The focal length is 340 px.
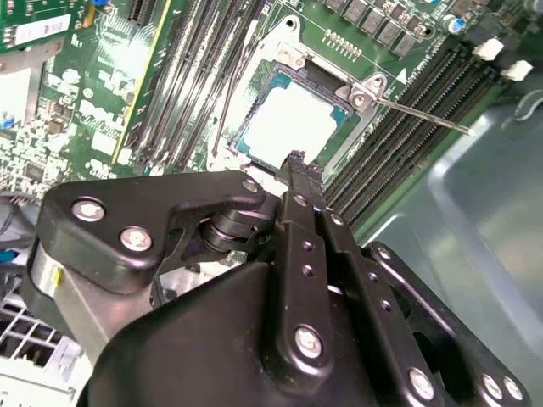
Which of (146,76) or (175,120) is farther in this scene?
(175,120)

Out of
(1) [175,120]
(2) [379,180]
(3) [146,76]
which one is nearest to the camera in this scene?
(3) [146,76]

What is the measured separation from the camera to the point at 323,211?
0.126 m

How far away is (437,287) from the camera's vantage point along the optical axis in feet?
0.563

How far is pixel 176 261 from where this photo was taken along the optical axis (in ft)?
0.325

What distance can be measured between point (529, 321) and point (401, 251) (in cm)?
8.3

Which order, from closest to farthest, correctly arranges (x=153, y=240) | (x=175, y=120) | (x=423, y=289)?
(x=153, y=240) < (x=423, y=289) < (x=175, y=120)

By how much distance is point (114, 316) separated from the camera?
6.5cm

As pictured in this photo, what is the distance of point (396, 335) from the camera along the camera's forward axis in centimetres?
7.5

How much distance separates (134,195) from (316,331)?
0.052 meters

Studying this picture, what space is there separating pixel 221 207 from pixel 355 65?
123mm

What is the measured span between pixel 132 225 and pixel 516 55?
0.186 m

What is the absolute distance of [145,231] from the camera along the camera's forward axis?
7.4 centimetres

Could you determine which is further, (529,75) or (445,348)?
(529,75)

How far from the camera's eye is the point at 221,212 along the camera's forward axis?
0.106 meters

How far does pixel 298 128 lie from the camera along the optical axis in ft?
0.629

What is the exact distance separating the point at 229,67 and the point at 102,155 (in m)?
0.102

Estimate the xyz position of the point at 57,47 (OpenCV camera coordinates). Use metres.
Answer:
(-0.098, -0.071, 0.153)

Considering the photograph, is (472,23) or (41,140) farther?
(41,140)

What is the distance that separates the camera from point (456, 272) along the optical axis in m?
0.165

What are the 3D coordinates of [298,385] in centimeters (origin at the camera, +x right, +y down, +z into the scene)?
(0.5, 3.2, 5.8)

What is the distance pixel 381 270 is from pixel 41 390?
256mm

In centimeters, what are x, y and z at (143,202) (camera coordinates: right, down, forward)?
(-3.1, 0.0, 8.1)
